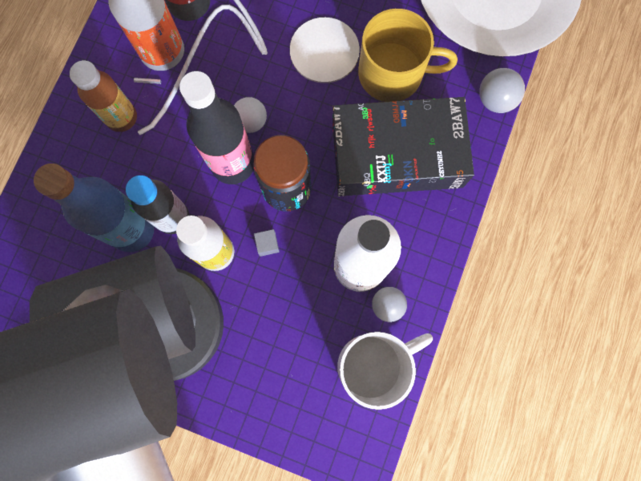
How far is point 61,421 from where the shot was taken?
352 millimetres

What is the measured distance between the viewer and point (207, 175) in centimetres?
77.4

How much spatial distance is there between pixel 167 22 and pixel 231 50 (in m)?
0.108

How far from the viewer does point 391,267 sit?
0.604 metres

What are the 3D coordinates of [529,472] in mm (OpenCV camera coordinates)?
(524, 583, 1473)

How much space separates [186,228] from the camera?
0.614 meters

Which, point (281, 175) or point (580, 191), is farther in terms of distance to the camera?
point (580, 191)

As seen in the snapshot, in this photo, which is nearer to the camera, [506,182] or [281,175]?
[281,175]

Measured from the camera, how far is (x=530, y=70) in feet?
2.626

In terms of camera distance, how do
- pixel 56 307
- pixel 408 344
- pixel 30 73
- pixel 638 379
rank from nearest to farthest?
pixel 56 307 < pixel 408 344 < pixel 638 379 < pixel 30 73

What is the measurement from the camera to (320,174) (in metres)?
0.774

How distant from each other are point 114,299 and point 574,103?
158.3 centimetres

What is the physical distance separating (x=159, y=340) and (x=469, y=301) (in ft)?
4.005

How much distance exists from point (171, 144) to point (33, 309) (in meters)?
0.336

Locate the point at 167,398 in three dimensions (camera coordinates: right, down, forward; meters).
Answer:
(-0.109, 0.113, 0.419)

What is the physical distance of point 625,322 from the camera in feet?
5.050

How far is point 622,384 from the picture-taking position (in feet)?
4.957
